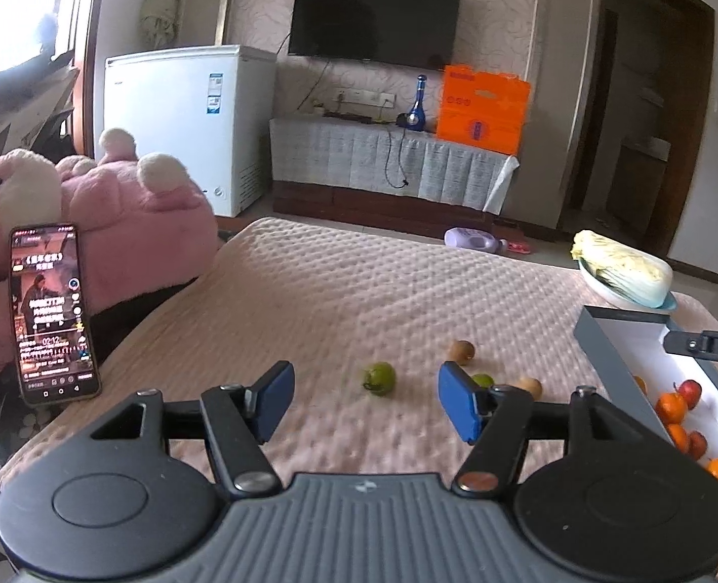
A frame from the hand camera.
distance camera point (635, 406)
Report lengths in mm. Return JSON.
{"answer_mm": 277}
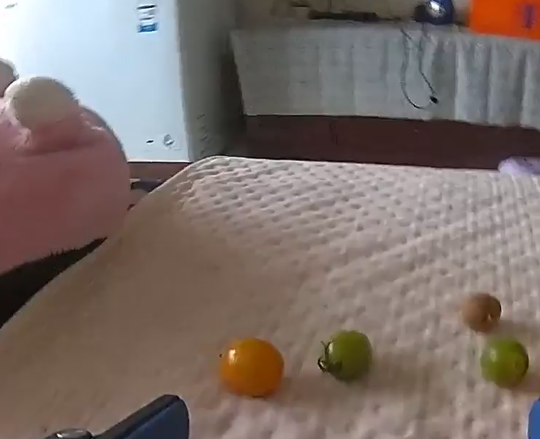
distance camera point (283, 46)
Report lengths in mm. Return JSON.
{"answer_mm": 1814}
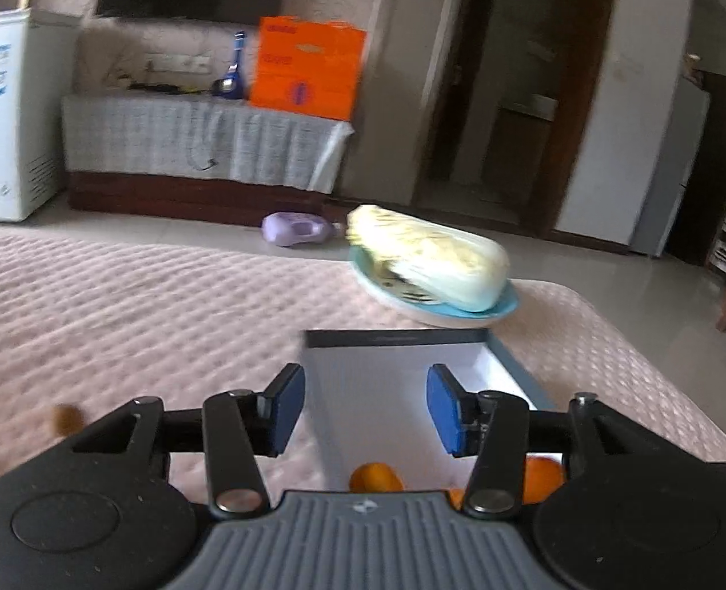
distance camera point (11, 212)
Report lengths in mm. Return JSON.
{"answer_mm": 1251}
